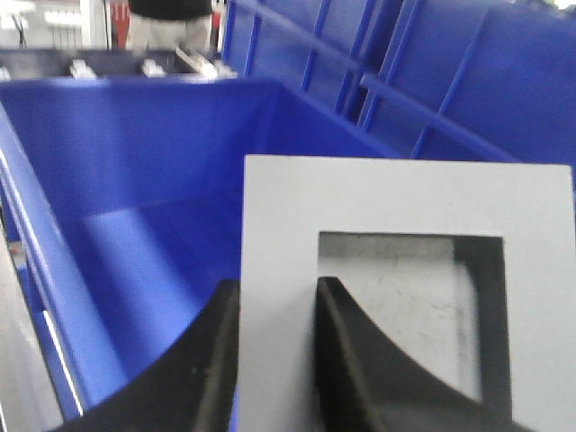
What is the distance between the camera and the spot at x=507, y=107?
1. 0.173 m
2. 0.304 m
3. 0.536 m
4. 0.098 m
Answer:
3. 0.536 m
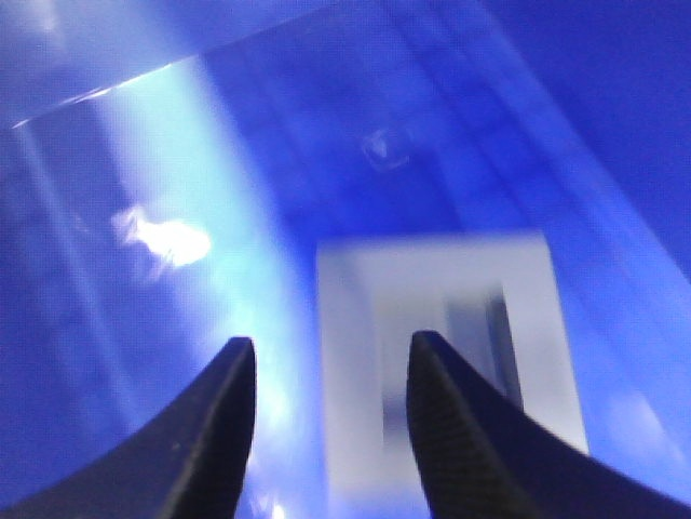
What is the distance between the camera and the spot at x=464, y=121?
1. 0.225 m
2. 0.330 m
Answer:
2. 0.330 m
